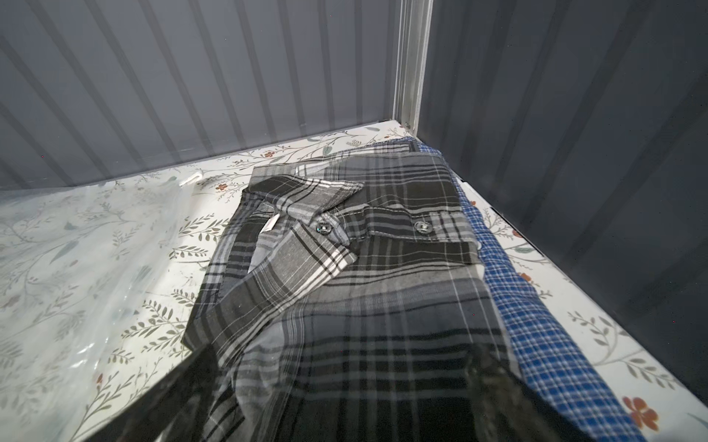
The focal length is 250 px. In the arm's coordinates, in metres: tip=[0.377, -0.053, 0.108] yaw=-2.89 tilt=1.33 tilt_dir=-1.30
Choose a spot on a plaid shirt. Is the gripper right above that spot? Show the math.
Plaid shirt: at (345, 237)
Going straight down, the gripper lands at: (355, 426)
Gap right in the picture ≈ -0.006 m
Gap up in the picture ≈ 0.119 m
Picture right, in the arm's axes = (cos(yaw), sin(yaw)) = (cos(-2.89), sin(-2.89)) = (-0.969, -0.249)
Picture up, in the arm's axes = (-sin(yaw), cos(yaw)) = (0.249, -0.969)
Move = gap right × picture right + gap up × picture up = -0.006 × (-0.969, -0.249) + 0.119 × (0.249, -0.969) = (0.035, -0.114) m
Target = tip + move = (0.377, -0.053) + (0.035, -0.114) = (0.412, -0.167) m
Length of the move = √(0.035² + (-0.114)²) = 0.119 m
Lined up (within 0.02 m)? 0.119 ≥ 0.02, so no
